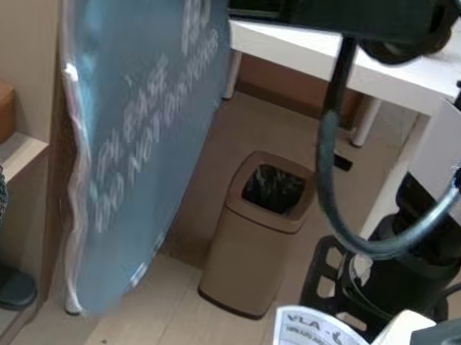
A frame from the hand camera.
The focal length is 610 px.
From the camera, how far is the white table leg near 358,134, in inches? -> ~75.5 inches.
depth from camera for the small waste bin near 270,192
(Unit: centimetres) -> ~132.4 centimetres.
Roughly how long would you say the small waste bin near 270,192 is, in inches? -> ~13.7 inches.
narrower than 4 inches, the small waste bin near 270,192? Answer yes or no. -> No.
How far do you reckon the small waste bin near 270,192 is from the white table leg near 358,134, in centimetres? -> ~71.8 centimetres.
